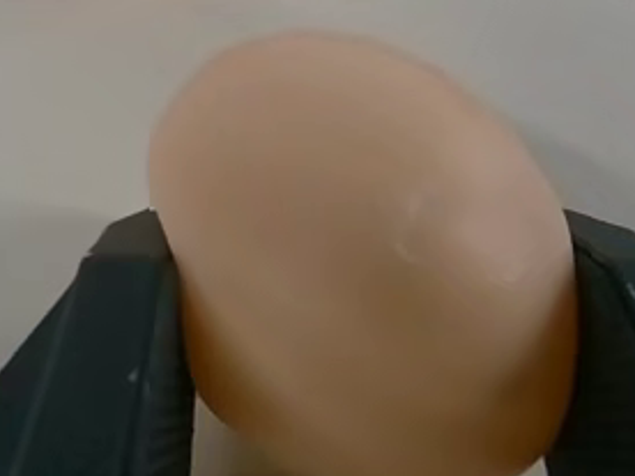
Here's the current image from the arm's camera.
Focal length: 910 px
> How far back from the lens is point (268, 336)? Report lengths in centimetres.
7.9 cm
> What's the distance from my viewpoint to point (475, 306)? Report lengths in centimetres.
7.6 cm
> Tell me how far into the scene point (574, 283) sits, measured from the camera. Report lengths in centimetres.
8.2 cm
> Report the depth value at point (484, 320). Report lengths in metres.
0.076 m
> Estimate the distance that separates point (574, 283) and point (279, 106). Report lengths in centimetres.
3.1 cm
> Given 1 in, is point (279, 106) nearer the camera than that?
no
